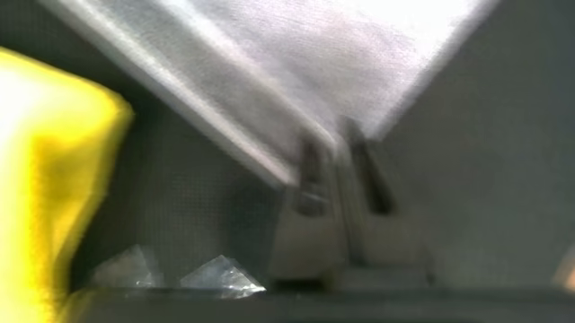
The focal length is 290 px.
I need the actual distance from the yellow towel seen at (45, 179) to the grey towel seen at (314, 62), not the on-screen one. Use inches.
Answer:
The distance is about 4.2 in.
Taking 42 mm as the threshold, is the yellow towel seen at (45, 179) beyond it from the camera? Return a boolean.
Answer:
true
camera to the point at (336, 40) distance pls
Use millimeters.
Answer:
Close to 130 mm.
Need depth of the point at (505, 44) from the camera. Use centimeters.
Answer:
The point at (505, 44) sits about 15.4 cm away.
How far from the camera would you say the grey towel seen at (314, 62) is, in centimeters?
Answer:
About 12.8 cm.
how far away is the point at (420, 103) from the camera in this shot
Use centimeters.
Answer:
It's roughly 14.4 cm from the lens.
